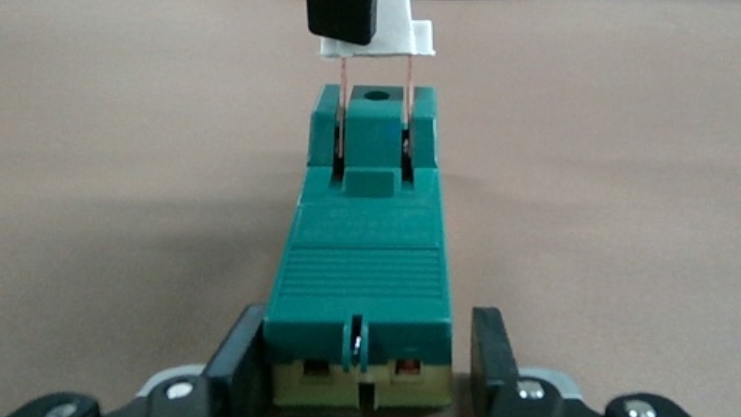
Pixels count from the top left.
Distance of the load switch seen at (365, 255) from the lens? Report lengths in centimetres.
15.5
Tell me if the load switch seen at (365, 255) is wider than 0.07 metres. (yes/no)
no
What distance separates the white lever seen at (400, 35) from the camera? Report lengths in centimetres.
19.7
